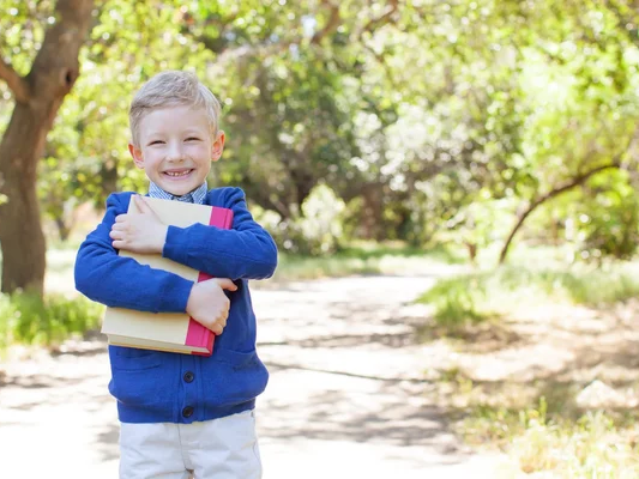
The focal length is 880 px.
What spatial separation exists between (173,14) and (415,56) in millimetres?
3680

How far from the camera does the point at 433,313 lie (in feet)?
41.5

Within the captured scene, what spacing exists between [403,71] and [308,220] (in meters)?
12.5

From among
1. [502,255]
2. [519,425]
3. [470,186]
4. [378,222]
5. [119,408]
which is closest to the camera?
[119,408]

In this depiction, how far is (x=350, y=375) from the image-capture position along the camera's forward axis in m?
8.07

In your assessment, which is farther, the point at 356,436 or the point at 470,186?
the point at 470,186

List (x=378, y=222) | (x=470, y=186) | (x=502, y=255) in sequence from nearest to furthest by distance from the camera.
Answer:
(x=502, y=255), (x=470, y=186), (x=378, y=222)

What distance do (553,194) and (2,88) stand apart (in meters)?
9.97

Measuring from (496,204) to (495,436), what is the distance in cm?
1525

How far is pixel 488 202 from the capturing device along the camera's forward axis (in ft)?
68.2

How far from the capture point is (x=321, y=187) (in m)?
25.9

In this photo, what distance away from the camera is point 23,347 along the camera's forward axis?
27.8 ft

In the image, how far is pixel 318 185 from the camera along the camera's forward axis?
27313mm

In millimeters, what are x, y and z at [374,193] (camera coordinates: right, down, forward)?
(1977, -1655, 31609)

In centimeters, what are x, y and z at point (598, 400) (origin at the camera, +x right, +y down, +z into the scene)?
(198, 115, 627)

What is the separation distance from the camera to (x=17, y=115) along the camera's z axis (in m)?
10.4

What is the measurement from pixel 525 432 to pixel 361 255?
71.5 ft

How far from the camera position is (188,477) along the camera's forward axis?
259cm

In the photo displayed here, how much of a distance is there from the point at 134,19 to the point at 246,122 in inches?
451

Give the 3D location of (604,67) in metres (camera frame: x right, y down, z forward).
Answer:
(4.05, -2.44, 12.54)

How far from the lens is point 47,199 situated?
1821 centimetres

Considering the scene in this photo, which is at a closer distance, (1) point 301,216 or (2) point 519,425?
(2) point 519,425
